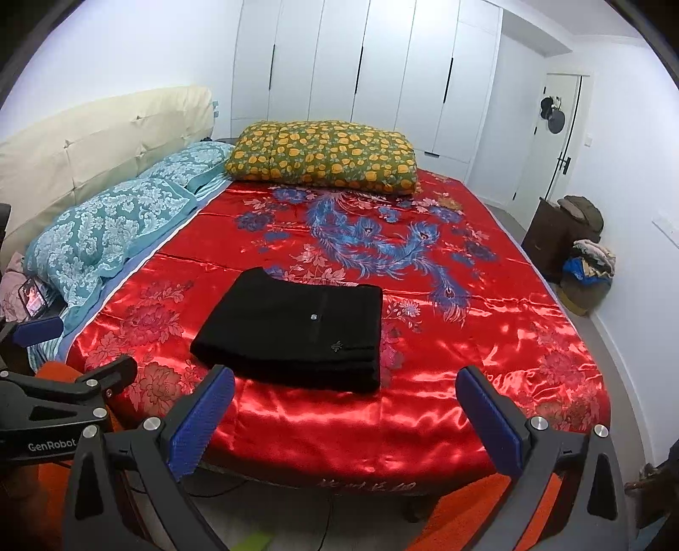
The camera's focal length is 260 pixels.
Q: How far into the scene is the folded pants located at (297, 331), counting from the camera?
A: Approx. 41.4 cm
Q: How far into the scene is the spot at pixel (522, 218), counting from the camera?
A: Approx. 245.6 cm
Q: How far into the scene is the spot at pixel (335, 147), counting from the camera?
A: Approx. 105.9 cm
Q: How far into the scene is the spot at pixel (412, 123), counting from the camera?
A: Approx. 192.0 cm
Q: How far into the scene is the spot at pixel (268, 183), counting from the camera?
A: Approx. 108.2 cm
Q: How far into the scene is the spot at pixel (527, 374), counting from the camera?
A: Approx. 43.0 cm
